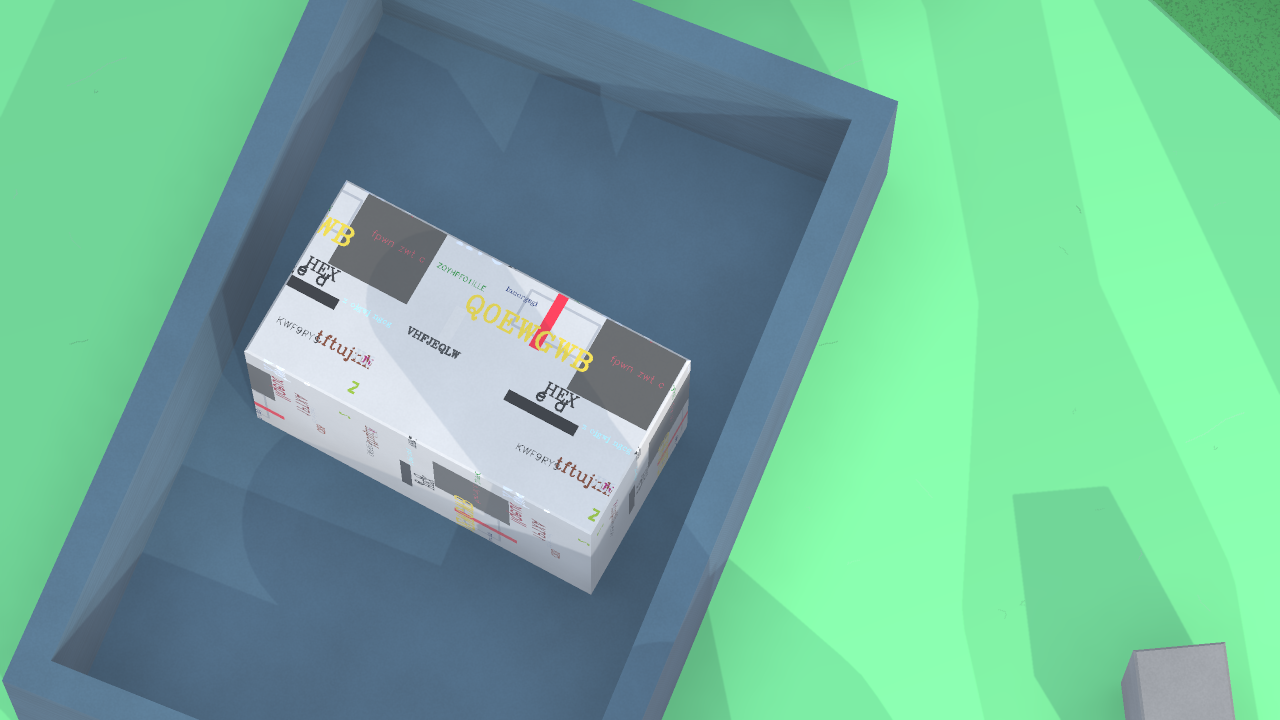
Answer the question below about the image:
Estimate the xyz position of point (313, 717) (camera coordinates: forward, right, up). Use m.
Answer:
(1.871, -0.112, -0.122)

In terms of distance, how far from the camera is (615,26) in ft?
6.135

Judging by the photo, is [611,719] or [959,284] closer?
[611,719]

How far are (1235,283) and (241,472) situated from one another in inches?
13.96

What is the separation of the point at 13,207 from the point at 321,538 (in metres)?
0.164

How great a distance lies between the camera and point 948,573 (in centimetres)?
189.1

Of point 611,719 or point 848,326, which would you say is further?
point 848,326

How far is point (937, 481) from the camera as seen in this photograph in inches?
74.83

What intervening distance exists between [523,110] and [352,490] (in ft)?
0.498

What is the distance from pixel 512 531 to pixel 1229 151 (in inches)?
11.61

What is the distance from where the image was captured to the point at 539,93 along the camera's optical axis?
76.34 inches

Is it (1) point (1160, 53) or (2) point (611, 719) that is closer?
(2) point (611, 719)

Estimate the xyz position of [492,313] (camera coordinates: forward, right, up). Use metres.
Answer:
(1.832, -0.049, 0.016)

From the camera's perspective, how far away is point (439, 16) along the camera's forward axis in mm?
1927

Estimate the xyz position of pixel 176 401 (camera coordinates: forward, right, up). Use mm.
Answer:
(1844, -156, -14)

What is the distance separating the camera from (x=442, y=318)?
1.832 metres

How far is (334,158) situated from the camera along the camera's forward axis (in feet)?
6.335

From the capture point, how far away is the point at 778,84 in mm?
1864

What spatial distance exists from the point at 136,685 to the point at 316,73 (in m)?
0.218

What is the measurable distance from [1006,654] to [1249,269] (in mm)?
165

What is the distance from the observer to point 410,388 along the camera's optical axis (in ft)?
5.986
